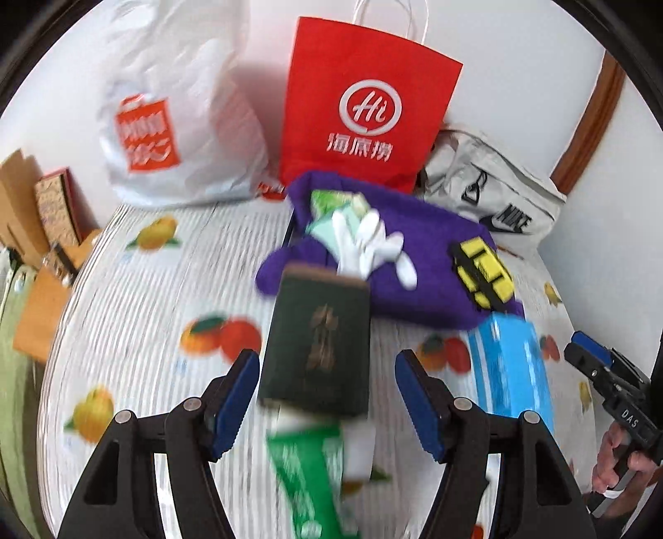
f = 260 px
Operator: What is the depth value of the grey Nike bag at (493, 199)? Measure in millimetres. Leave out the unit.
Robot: 353
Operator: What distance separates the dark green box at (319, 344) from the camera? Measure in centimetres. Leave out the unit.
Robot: 18.3
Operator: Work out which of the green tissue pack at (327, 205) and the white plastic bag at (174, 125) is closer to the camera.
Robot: white plastic bag
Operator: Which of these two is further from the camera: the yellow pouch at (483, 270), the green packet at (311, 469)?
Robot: yellow pouch
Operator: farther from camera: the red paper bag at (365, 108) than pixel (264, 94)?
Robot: Nope
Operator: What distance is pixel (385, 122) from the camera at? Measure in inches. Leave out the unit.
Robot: 11.7
